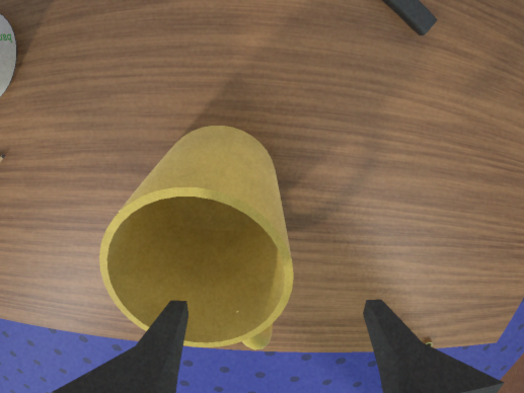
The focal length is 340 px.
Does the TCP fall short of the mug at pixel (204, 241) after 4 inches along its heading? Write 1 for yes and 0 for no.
0
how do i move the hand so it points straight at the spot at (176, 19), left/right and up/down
2 inches left; 5 inches up.
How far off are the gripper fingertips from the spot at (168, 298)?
2 inches.
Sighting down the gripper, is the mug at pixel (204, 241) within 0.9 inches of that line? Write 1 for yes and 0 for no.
0
